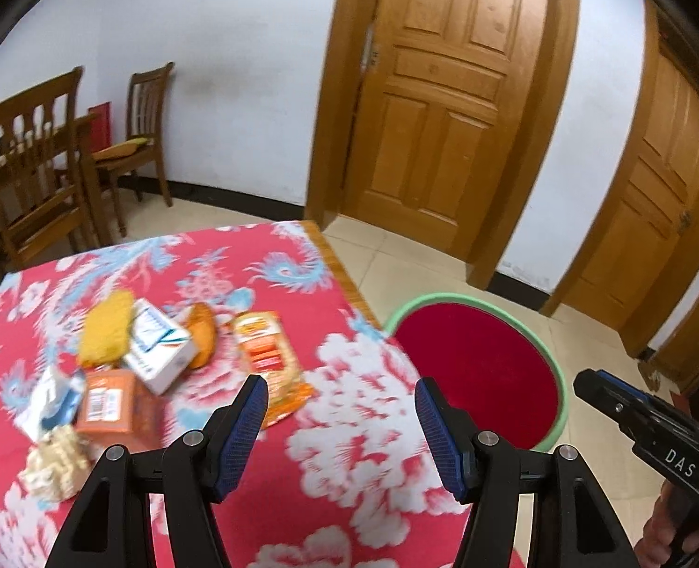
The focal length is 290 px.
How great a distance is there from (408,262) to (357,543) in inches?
52.76

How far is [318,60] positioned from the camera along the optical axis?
969 mm

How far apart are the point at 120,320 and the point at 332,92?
4.022ft

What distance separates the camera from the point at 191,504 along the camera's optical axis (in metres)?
0.043

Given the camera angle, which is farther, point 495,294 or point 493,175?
point 495,294

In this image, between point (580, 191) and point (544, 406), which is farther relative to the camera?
point (580, 191)

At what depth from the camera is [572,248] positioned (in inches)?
41.98

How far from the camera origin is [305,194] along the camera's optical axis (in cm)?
139.6

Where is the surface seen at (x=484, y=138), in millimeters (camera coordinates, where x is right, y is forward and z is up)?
(644, 1149, 705)

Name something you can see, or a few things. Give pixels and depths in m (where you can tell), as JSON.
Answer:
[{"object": "orange box", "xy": [109, 401], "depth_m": 0.120}, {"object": "orange snack packet", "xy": [269, 354], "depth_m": 0.210}, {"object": "crumpled wrapper", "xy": [54, 465]}, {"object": "white carton", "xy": [159, 345], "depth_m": 0.176}]

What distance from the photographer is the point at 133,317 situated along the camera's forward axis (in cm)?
19.7

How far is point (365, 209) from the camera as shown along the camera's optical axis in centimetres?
159.9

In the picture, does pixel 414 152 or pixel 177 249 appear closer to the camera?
pixel 177 249

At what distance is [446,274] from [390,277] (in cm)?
31.6

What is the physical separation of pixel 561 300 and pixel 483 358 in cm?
122.7

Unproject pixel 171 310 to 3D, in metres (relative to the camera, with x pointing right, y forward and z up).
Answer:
(-0.178, 0.250, -0.024)

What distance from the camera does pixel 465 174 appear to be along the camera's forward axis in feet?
4.224

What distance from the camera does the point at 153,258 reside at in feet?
1.009
